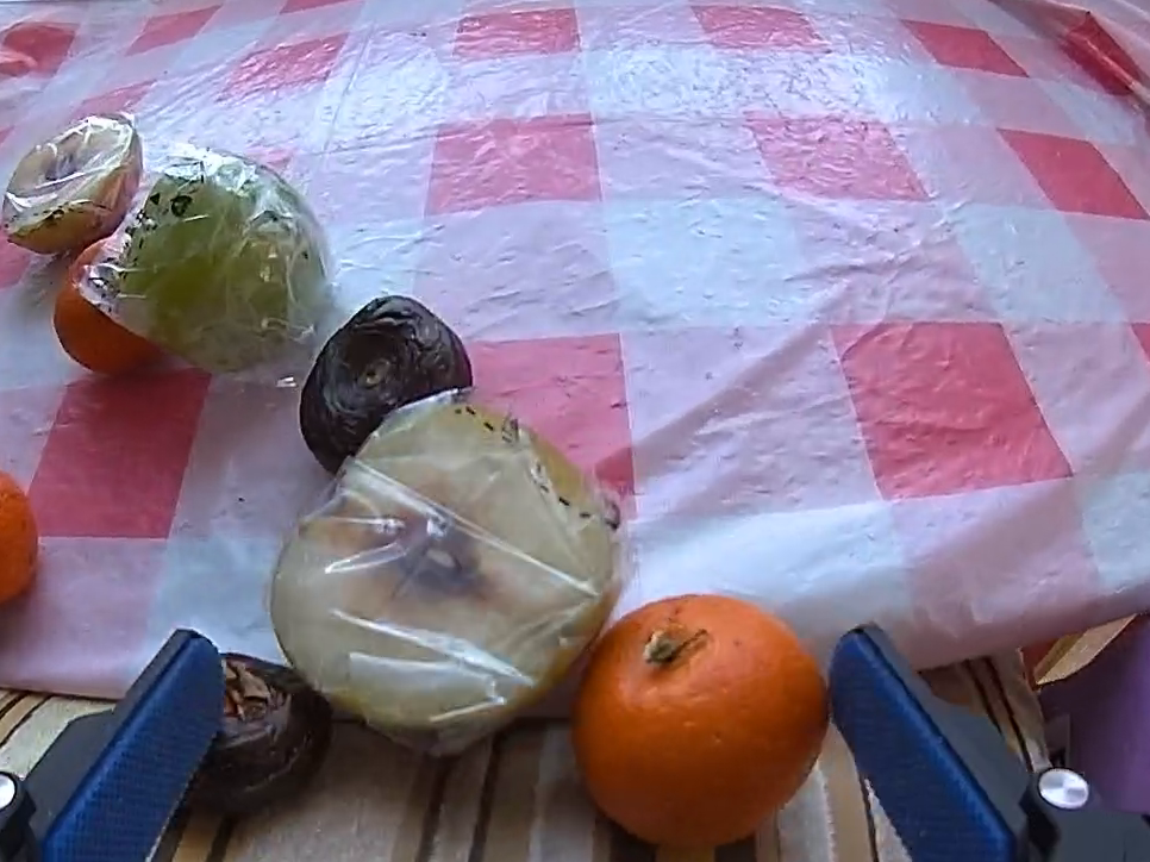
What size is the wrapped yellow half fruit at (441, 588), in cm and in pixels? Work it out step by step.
Actual size: about 6.0 cm
Edge pixels: (340, 713), (557, 447)
Size in pixels = sqrt((557 - 340)^2 + (713 - 447)^2) = 343 px
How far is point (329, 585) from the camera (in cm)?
12.0
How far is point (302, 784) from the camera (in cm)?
11.8
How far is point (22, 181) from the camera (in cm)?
22.5
